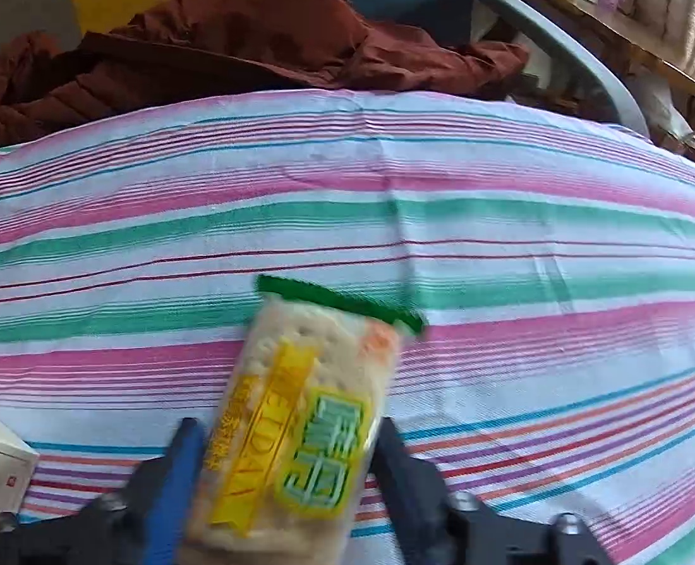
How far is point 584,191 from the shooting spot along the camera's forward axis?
0.203 m

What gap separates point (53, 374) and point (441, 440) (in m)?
0.152

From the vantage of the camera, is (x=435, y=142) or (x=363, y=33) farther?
(x=363, y=33)

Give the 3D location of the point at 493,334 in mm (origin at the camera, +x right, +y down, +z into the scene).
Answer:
(59, 19, 147)

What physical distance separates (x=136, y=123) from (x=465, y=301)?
221 millimetres

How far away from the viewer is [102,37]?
10.54 inches

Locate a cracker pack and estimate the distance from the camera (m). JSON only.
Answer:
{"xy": [301, 450], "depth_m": 0.100}

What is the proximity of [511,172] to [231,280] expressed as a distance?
0.162m

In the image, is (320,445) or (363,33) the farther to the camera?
(363,33)

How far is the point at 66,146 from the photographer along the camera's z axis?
20.1 cm

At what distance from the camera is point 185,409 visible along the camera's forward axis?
121 millimetres

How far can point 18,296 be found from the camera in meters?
0.137

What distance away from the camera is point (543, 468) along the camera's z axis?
0.389 feet

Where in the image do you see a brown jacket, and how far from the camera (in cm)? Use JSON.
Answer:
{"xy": [231, 46], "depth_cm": 28.1}

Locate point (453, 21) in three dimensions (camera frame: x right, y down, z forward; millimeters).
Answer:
(225, -508, 615)

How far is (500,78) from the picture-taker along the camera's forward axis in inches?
13.19

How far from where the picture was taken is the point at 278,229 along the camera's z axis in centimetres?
16.6

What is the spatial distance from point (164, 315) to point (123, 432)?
49 mm

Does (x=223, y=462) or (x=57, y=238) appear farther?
(x=57, y=238)
